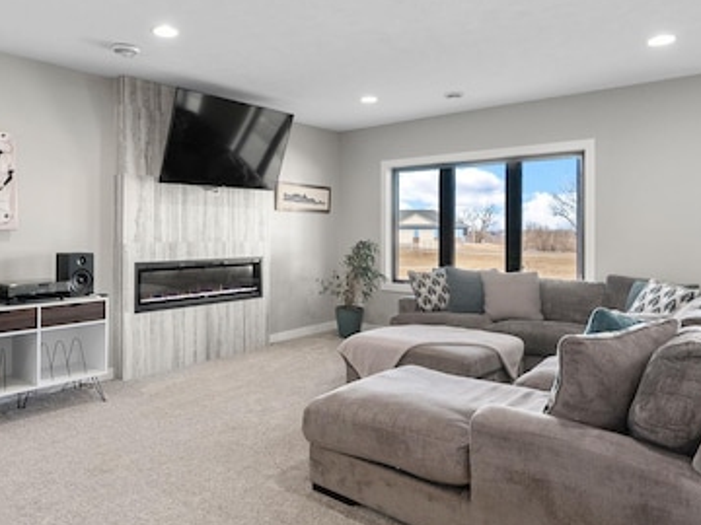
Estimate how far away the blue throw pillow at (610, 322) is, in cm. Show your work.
Endpoints: (585, 326), (643, 320)
Physical size: about 25.5 cm
Size in the image = sqrt((643 - 585)^2 + (326 - 320)^2) = 58 px
Focal length: about 550 px
Depth = focal length * physical size / size in the image = 550 * 25.5 / 58 = 241.8 cm
